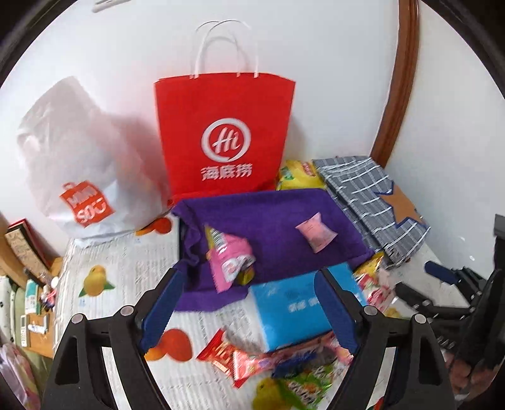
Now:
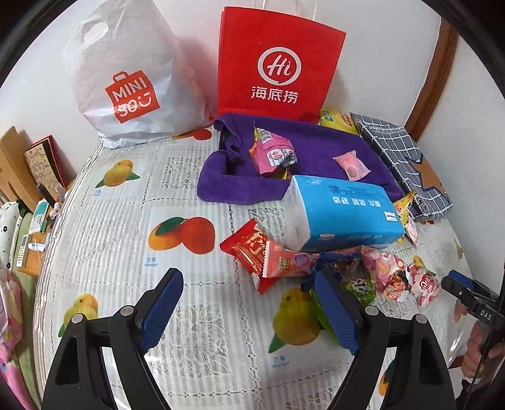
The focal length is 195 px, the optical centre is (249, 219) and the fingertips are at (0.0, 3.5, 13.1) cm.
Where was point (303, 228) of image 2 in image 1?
[263, 340]
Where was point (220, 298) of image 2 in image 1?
[207, 394]
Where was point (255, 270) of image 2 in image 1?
[228, 375]
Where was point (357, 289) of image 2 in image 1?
[318, 376]
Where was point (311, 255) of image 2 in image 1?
[273, 358]
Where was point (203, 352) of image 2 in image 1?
out of view
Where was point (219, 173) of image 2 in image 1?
[182, 290]
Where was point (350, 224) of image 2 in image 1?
[306, 328]
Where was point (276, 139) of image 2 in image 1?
[230, 244]
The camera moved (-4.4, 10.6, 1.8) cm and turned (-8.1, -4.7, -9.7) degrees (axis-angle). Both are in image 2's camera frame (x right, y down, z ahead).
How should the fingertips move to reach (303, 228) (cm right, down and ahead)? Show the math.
Match in image 1: (263, 340)
Lens distortion: too large to triangulate
Estimated depth ≈ 19.6 cm
Right of the camera ≈ 5.6 cm
Down from the camera ≈ 0.9 cm
From the fingertips = (right, down, depth) − fingertips = (5.6, 0.9, 19.6) − (0.0, 3.5, 13.1) = (5.6, -2.6, 6.5) cm
Would closing now pinch that exact spot? no
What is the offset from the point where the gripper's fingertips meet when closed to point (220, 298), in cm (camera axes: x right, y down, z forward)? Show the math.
Match in image 1: (207, 394)
Lens distortion: too large to triangulate
Estimated depth ≈ 18.5 cm
Right of the camera ≈ -2.9 cm
Down from the camera ≈ 8.1 cm
From the fingertips = (right, down, depth) − fingertips = (-2.9, 8.1, 18.5) − (0.0, 3.5, 13.1) = (-2.9, 4.6, 5.4) cm
Would closing now pinch that exact spot? no
